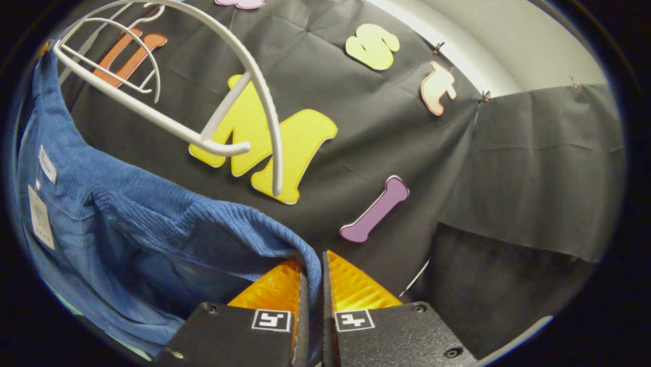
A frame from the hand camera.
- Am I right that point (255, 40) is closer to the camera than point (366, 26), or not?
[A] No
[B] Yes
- B
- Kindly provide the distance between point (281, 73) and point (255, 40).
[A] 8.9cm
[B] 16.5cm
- B
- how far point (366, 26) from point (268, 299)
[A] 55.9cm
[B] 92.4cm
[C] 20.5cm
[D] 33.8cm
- B
